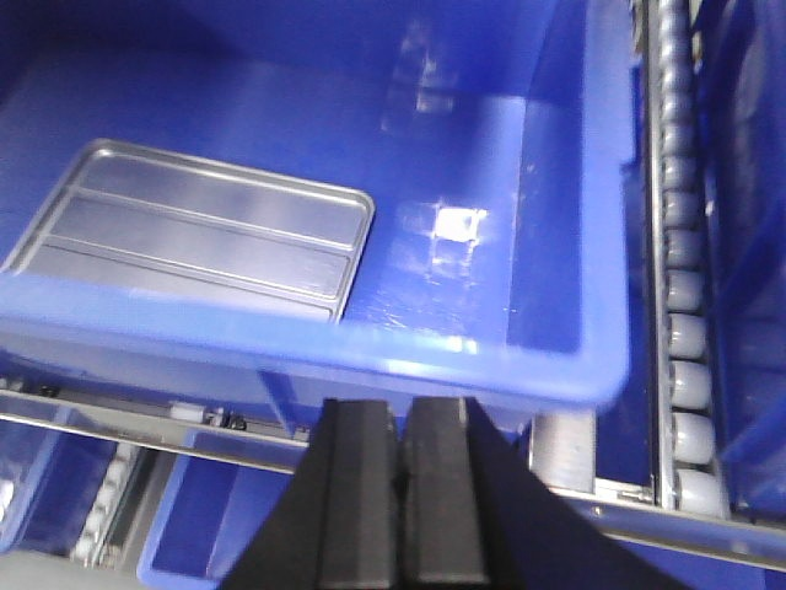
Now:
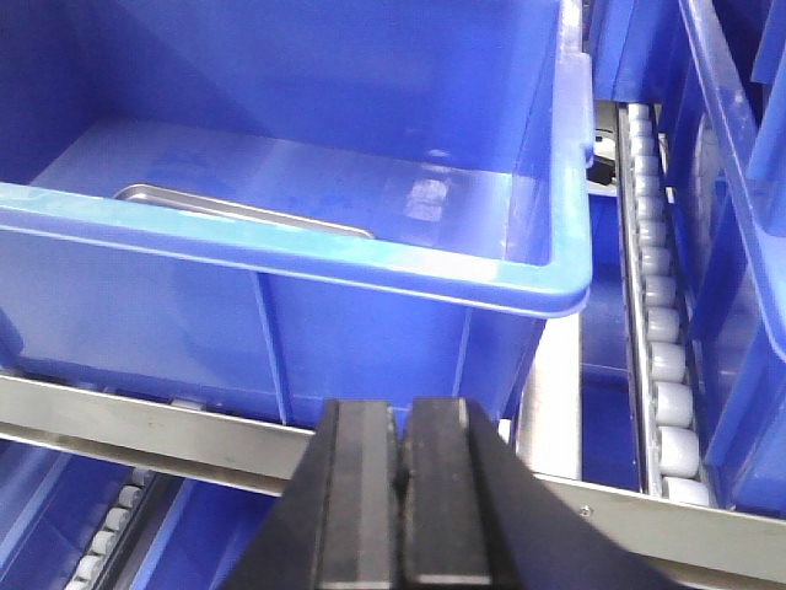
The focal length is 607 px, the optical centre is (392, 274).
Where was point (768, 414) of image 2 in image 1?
out of view
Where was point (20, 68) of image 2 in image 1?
out of view
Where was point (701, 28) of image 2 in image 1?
out of view
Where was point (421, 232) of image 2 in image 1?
[423, 185]
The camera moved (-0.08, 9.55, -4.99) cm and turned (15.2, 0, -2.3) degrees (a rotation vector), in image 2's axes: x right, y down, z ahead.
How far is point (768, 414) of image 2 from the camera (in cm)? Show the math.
In image 1: out of view, so can't triangulate
Estimated depth ≈ 30.2 cm
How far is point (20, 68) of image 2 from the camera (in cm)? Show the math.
In image 1: out of view, so can't triangulate
Estimated depth ≈ 52.4 cm
